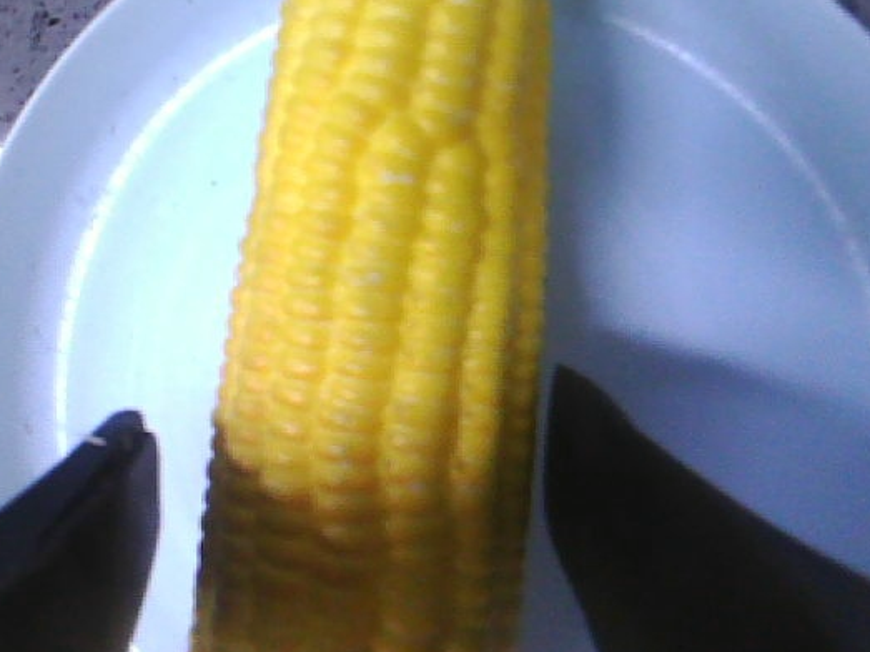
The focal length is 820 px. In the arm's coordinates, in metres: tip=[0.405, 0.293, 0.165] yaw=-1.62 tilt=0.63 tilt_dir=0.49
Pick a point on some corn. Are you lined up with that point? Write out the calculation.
Corn: at (366, 521)
Where the gripper would land if lowered straight down: (361, 465)
Gap right in the picture ≈ 0.006 m
Gap up in the picture ≈ -0.006 m
Picture right, in the arm's axes = (cos(yaw), sin(yaw)) = (cos(-1.62), sin(-1.62)) = (-0.049, -0.999)
Picture up, in the arm's axes = (-sin(yaw), cos(yaw)) = (0.999, -0.049)
Move = gap right × picture right + gap up × picture up = 0.006 × (-0.049, -0.999) + (-0.006) × (0.999, -0.049) = (-0.006, -0.006) m
Target = tip + move = (0.405, 0.293) + (-0.006, -0.006) = (0.399, 0.287) m
Length of the move = √((-0.006)² + (-0.006)²) = 0.008 m
Lined up (within 0.02 m)? 0.008 < 0.02, so yes
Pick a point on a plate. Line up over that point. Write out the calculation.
Plate: at (714, 251)
Where the gripper would land if lowered straight down: (361, 465)
Gap right in the picture ≈ 0.050 m
Gap up in the picture ≈ 0.031 m
Picture right, in the arm's axes = (cos(yaw), sin(yaw)) = (cos(-1.62), sin(-1.62)) = (-0.049, -0.999)
Picture up, in the arm's axes = (-sin(yaw), cos(yaw)) = (0.999, -0.049)
Move = gap right × picture right + gap up × picture up = 0.050 × (-0.049, -0.999) + 0.031 × (0.999, -0.049) = (0.029, -0.051) m
Target = tip + move = (0.405, 0.293) + (0.029, -0.051) = (0.434, 0.242) m
Length of the move = √(0.029² + (-0.051)²) = 0.059 m
Already lined up (within 0.02 m)? 0.059 ≥ 0.02, so no
